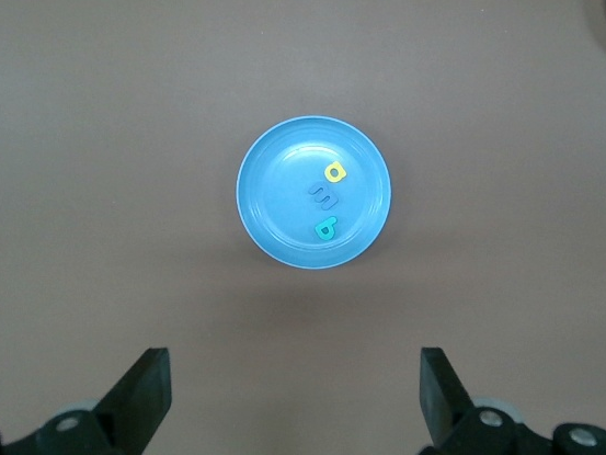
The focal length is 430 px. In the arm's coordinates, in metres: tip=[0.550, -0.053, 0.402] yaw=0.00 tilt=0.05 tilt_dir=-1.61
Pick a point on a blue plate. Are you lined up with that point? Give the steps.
Blue plate: pixel (313, 181)
Where the gripper would land: (316, 201)
Offset right in the picture ≈ -0.003 m
Offset up in the picture ≈ 0.027 m
Picture right, in the arm's axes = (cos(yaw), sin(yaw)) = (cos(0.00), sin(0.00)) = (1.000, 0.000)
Picture up, in the arm's axes = (-sin(yaw), cos(yaw)) = (0.000, 1.000)
Move = offset right × picture right + offset up × picture up = -0.003 × (1.000, 0.000) + 0.027 × (0.000, 1.000) = (-0.003, 0.027) m
Goal = tip + move = (0.550, -0.053) + (-0.003, 0.027) = (0.547, -0.026) m
Distance to move = √((-0.003)² + 0.027²) = 0.027 m
Lined up (within 0.02 m)? 0.027 ≥ 0.02, so no
